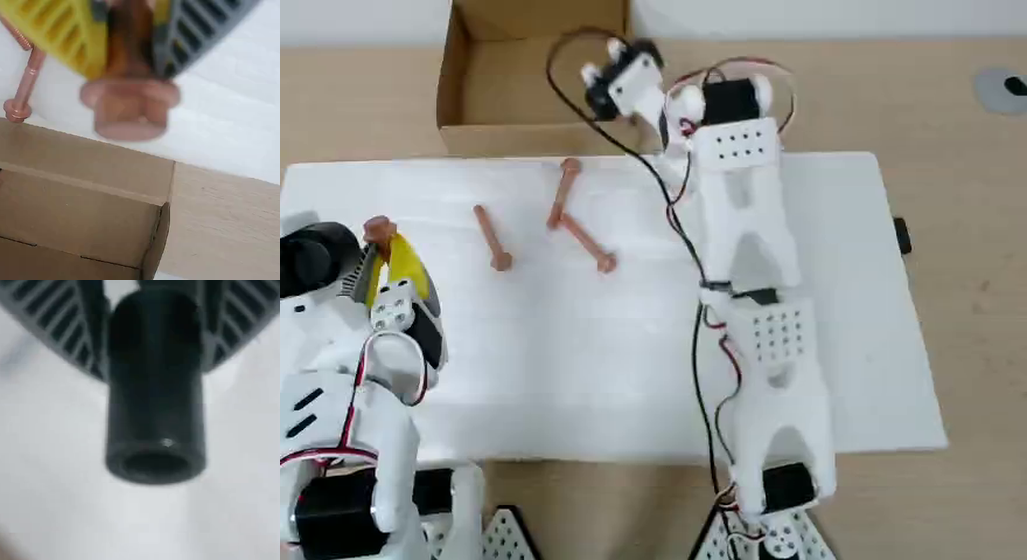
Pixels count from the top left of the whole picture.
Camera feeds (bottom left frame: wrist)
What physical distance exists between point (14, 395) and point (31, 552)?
0.407 ft

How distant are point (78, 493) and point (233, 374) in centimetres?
14.7

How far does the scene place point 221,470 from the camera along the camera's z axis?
22.9cm

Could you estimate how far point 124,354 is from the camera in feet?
0.306

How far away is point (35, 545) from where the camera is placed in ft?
0.718

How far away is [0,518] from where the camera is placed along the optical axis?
0.210m

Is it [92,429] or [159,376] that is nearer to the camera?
[159,376]

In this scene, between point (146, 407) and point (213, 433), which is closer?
point (146, 407)

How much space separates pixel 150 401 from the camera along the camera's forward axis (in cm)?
8.5

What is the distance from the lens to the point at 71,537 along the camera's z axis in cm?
22.2

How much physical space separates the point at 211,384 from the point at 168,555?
144 millimetres

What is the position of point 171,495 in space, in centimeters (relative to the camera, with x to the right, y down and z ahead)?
(2.5, 6.0, 22.8)

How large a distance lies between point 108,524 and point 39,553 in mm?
59

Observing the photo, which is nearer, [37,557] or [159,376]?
[159,376]

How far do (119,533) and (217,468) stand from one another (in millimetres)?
94

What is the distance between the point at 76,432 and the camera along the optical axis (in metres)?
0.206

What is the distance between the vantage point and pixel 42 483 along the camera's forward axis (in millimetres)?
210

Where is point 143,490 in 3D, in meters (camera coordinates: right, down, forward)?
(0.003, 0.056, 0.223)

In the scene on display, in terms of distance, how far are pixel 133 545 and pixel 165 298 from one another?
198 mm

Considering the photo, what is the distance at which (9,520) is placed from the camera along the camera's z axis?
0.212 m

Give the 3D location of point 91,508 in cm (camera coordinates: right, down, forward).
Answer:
(-3.8, 6.9, 22.0)
